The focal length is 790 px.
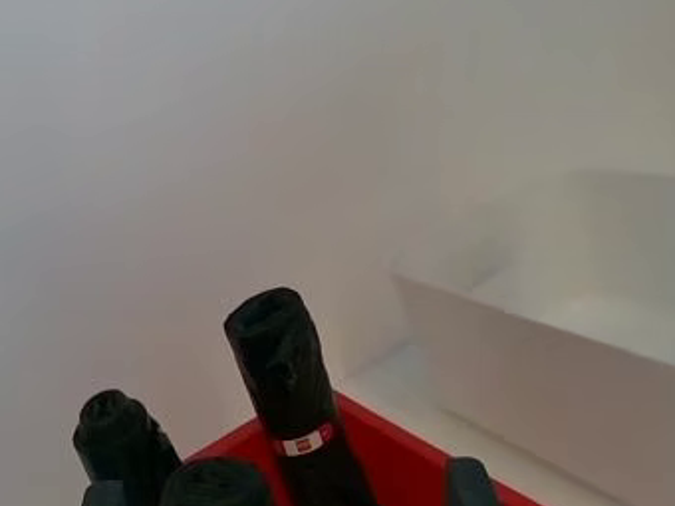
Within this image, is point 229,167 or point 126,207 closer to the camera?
point 126,207

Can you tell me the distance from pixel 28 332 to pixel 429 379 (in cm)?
27.2

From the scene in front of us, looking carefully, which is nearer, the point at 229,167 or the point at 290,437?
the point at 290,437

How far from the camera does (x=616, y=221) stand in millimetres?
605

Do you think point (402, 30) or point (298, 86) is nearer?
point (298, 86)

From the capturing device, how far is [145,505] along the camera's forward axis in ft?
1.166

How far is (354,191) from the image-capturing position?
60.9cm

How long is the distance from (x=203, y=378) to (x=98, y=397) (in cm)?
20.3

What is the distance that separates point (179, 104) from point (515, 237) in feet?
0.906

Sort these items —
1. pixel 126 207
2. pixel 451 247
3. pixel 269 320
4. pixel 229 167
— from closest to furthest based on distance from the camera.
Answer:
pixel 269 320 < pixel 126 207 < pixel 229 167 < pixel 451 247

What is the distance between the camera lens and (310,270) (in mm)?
600

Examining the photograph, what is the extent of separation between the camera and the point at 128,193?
50.3 cm

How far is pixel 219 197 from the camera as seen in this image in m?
0.543

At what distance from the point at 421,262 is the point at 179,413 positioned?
0.205 m

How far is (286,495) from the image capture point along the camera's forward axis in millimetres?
447

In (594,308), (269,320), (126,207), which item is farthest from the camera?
(594,308)

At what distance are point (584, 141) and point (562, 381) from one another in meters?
0.372

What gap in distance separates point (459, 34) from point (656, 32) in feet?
0.826

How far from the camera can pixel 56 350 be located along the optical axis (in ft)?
1.624

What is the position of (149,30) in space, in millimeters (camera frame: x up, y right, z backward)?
(143, -121, -491)

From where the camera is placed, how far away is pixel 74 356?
1.650 feet

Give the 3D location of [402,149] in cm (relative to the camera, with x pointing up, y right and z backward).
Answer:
(8.2, 5.0, -62.9)

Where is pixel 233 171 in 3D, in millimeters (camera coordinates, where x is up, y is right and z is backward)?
(57, -74, -546)
